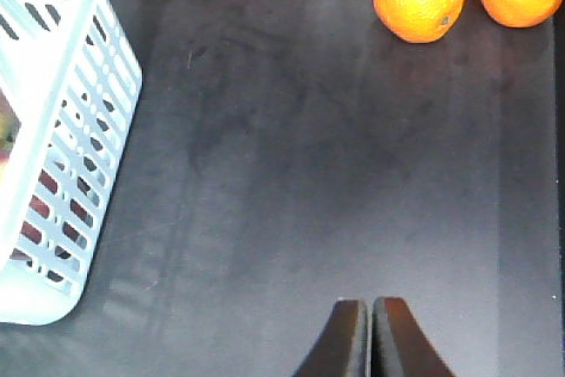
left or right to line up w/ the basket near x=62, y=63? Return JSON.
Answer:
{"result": "left"}
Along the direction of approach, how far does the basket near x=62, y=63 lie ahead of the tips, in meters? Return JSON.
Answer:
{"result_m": 0.247}
